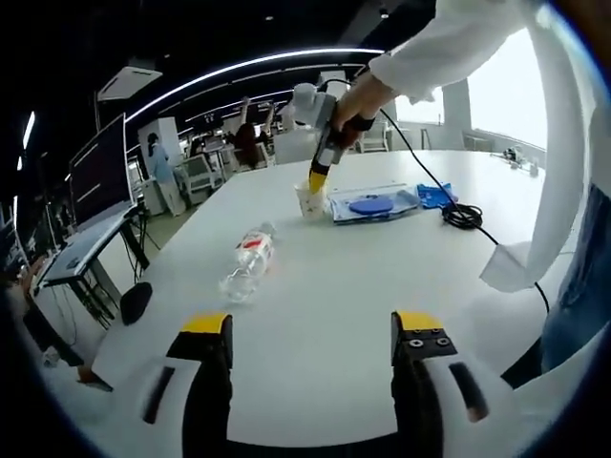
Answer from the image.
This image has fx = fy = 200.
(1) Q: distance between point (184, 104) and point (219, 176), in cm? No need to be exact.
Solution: 338
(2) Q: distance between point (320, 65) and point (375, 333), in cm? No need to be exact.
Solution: 602
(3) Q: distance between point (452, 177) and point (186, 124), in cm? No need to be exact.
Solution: 606
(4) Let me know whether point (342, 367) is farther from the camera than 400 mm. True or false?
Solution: false
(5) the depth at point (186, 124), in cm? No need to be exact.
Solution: 427
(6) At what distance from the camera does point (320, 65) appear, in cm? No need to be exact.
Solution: 418
